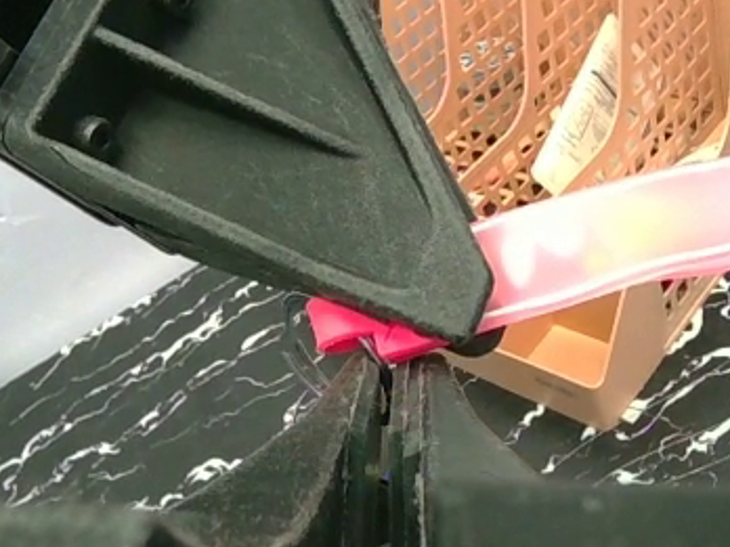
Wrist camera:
<question>How far away does pixel (321, 84) sit from the point where this was shot in inches? Just the number.</question>
<answer>5.7</answer>
<question>How far away does pixel (556, 128) sit from the point where this was shot in inches? Just the number.</question>
<answer>23.7</answer>
<question>How far away does pixel (405, 277) sit from the point where this was shot in inches? Just the number.</question>
<answer>5.2</answer>
<question>How far away does pixel (676, 145) sit from the point where this was shot in inches? Just the number.</question>
<answer>24.4</answer>
<question>How far away does pixel (724, 407) sit from the point where this was shot in inches? Just the number.</question>
<answer>18.5</answer>
<question>How far away does pixel (638, 359) sit from the point where this was shot in inches? Just the number.</question>
<answer>19.3</answer>
